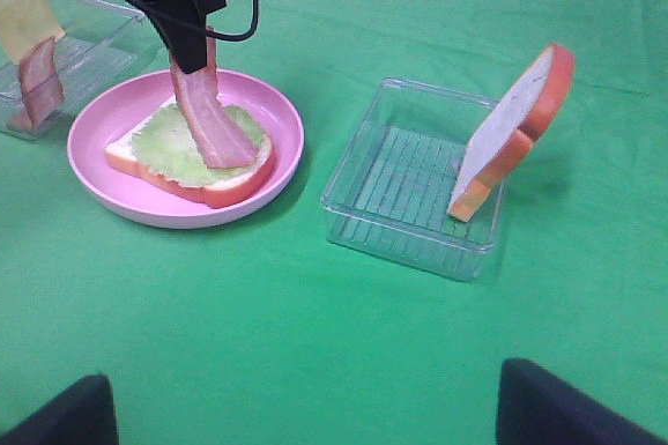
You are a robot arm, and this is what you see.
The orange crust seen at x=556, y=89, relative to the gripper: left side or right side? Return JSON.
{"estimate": "right"}
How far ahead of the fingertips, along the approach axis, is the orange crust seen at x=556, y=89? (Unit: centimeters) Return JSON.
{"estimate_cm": 32.2}
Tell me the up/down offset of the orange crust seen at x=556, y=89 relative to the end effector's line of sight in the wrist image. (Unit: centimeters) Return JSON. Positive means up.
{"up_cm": 3.6}
